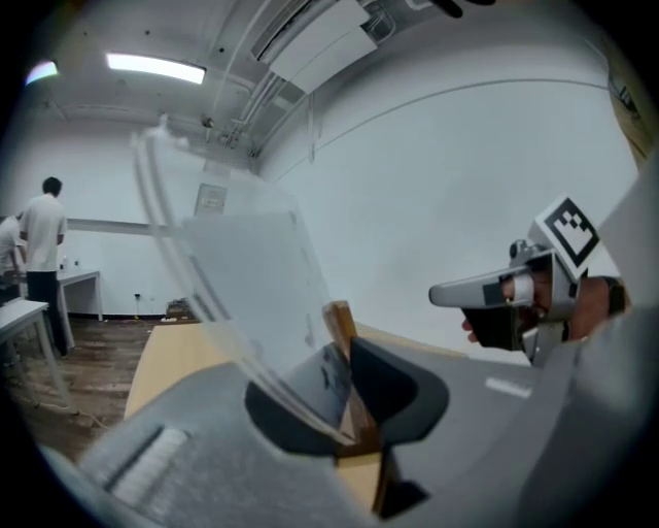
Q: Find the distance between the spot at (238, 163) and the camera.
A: Along the camera's viewing axis, the spot at (238, 163) is 2.099 meters out.
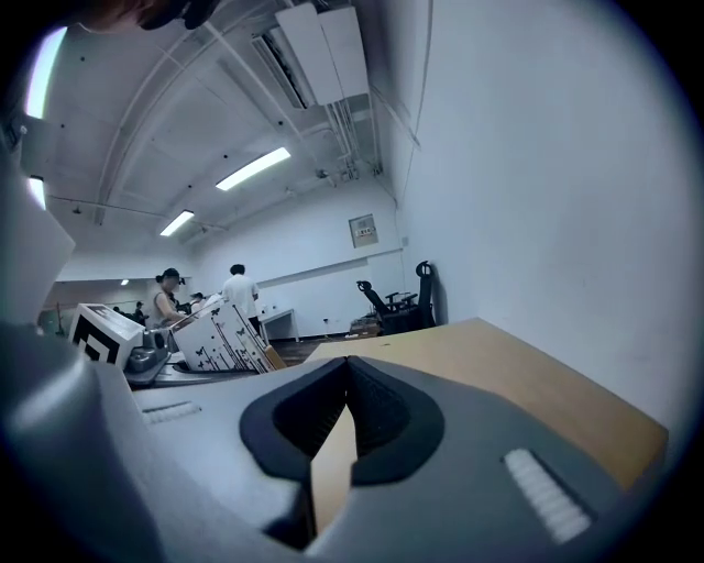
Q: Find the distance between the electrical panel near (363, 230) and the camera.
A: Along the camera's viewing axis, the electrical panel near (363, 230) is 2.801 meters out.
